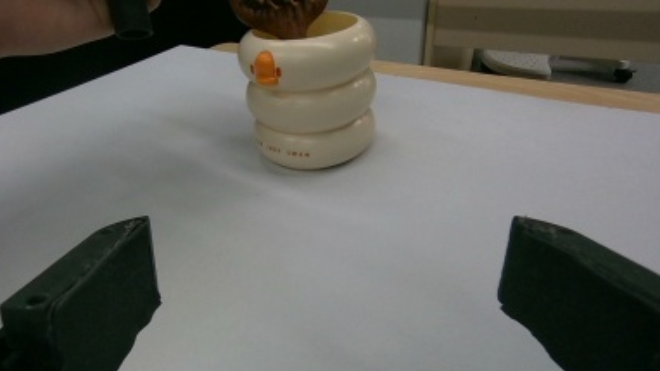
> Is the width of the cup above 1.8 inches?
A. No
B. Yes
B
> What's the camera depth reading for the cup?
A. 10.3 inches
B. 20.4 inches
A
